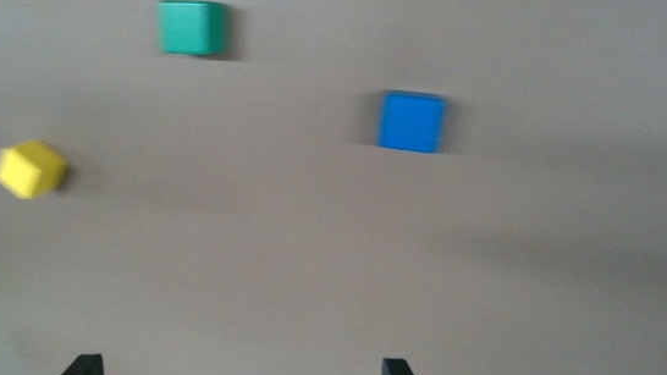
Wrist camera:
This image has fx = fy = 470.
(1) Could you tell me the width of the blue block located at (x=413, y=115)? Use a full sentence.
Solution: Width-wise, the blue block located at (x=413, y=115) comes in at 0.054 m.
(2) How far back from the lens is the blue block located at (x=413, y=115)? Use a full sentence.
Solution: Looking through the camera, the blue block located at (x=413, y=115) is about 0.428 m away.
